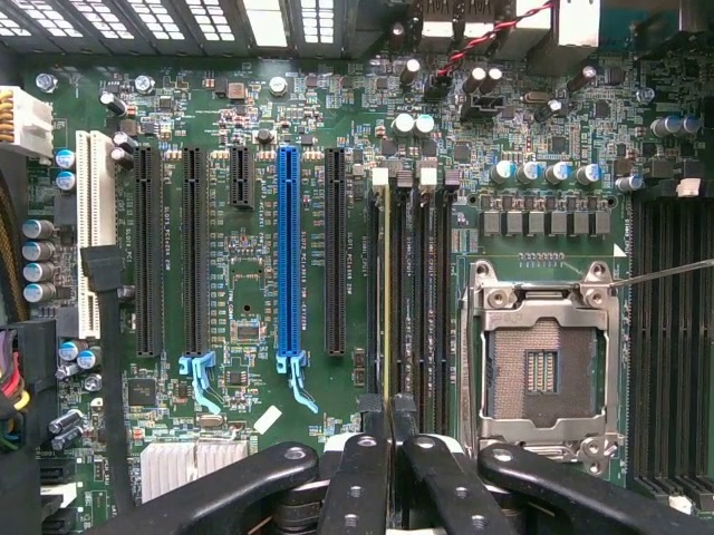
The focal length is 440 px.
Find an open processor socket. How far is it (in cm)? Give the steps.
Location: (541, 356)
Edges: (462, 367), (618, 368)
Apparent span = √((618 − 462)² + (368 − 367)²) = 156 px
Real span ≈ 7.5 cm
Distance from the camera = focal length × real span ÷ apparent span = 440 × 7.5 ÷ 156 = 21.2 cm
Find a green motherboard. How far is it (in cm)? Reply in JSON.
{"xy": [257, 113], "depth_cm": 19.6}
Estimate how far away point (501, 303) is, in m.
0.199
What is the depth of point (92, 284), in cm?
17.2
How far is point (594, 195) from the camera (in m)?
0.204
